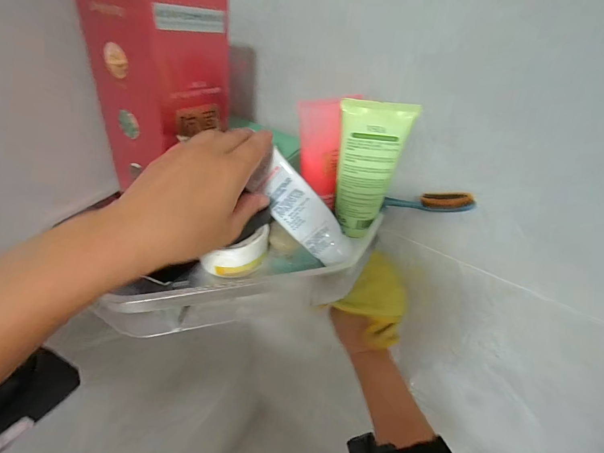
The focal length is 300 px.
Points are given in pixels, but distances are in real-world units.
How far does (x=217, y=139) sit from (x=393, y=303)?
291mm

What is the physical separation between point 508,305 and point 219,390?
0.731 m

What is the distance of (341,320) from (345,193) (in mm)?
209

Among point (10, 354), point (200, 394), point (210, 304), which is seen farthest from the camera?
point (200, 394)

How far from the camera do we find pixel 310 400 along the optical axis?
123.6cm

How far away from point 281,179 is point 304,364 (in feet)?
3.941

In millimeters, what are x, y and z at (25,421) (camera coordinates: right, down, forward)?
(-161, 114, 175)

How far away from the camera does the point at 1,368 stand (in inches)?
5.59

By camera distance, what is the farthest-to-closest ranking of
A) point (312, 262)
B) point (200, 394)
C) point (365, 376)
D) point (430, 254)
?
point (200, 394) > point (365, 376) > point (430, 254) > point (312, 262)

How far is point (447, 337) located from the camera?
0.391 metres

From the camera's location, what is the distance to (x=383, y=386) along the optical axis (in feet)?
1.185

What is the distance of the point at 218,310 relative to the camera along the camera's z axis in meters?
0.264

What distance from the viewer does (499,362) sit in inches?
14.77

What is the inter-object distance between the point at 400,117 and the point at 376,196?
7.0cm

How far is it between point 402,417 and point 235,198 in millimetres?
315

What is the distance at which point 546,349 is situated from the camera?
12.97 inches

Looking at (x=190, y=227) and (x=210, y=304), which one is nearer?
(x=190, y=227)

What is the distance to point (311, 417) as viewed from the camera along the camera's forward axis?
1211 mm

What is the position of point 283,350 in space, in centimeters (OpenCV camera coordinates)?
(-8.3, 53.8, 130.8)

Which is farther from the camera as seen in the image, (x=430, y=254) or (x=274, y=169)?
(x=430, y=254)

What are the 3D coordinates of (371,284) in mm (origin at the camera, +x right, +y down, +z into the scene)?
(87, 72, 376)

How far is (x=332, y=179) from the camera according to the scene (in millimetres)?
288
